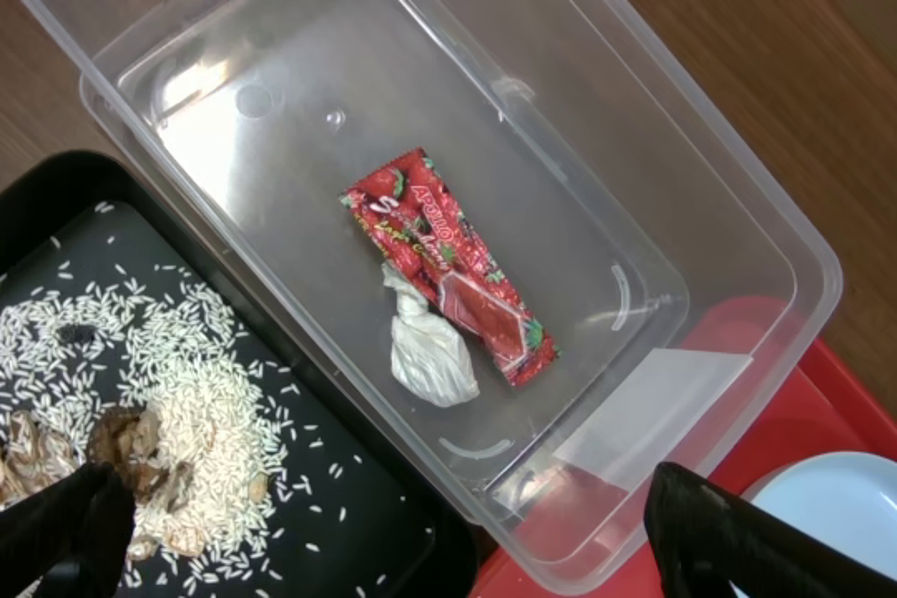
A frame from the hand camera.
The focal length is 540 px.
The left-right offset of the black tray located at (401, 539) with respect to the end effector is 0.6cm to the right.
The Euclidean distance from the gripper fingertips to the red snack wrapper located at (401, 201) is 20.4cm.
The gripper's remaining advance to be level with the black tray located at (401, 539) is 12.4cm.
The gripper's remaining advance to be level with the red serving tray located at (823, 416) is 19.5cm.
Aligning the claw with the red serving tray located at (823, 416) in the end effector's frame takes 26.8cm to the right and 13.7cm down.
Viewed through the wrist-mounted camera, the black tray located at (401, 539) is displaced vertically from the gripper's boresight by 16.0cm down.
